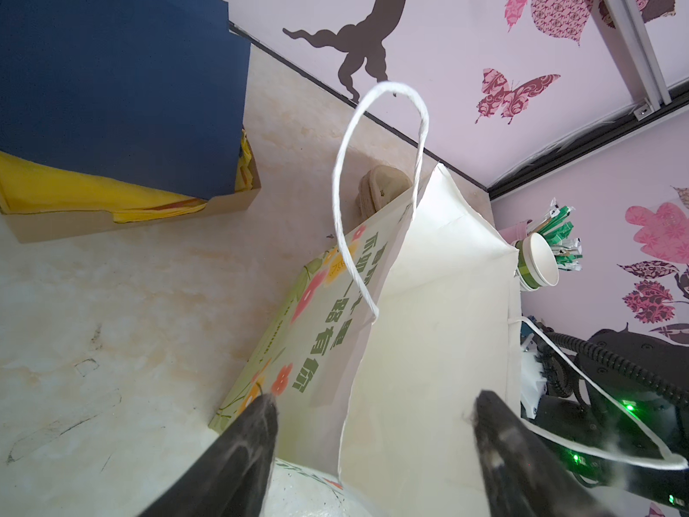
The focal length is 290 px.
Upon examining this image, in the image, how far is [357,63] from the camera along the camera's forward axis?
0.568 meters

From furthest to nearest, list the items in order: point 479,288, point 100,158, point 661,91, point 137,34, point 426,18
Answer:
1. point 661,91
2. point 426,18
3. point 137,34
4. point 100,158
5. point 479,288

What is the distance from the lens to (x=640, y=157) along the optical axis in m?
0.610

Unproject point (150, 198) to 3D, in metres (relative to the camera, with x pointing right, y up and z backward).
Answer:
(-0.200, 0.059, -0.320)

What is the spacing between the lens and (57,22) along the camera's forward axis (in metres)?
0.284

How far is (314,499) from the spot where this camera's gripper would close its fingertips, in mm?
346

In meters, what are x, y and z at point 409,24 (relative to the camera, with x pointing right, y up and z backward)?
(0.120, 0.401, -0.502)

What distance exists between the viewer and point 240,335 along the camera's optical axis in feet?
1.189

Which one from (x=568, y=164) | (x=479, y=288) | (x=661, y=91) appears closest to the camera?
(x=479, y=288)

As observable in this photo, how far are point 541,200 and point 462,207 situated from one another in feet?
2.441

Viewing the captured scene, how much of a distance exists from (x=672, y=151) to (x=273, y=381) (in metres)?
0.911

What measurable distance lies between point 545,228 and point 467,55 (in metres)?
0.364

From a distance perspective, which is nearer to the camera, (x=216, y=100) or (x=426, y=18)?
(x=216, y=100)

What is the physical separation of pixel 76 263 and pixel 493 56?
72.2 centimetres

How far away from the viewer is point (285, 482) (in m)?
0.347

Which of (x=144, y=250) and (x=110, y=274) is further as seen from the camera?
(x=144, y=250)

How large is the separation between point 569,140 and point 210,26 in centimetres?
86.8

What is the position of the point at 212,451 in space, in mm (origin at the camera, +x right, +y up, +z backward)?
(-30, -42, -73)

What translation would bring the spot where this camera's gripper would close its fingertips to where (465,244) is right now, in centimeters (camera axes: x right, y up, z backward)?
(10.6, 5.9, -16.6)

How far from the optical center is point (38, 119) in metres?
0.272

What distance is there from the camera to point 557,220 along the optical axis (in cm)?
53.7

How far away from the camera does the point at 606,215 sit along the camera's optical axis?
65.2cm

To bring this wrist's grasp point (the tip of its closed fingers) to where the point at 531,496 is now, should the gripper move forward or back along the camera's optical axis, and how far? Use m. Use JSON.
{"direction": "back", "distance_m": 0.034}

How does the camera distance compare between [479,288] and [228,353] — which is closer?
[479,288]

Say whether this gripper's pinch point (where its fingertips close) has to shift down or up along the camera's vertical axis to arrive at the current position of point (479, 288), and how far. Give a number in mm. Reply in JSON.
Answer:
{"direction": "up", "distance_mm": 21}

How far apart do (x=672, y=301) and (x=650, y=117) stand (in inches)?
15.70

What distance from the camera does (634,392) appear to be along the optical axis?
0.181 m
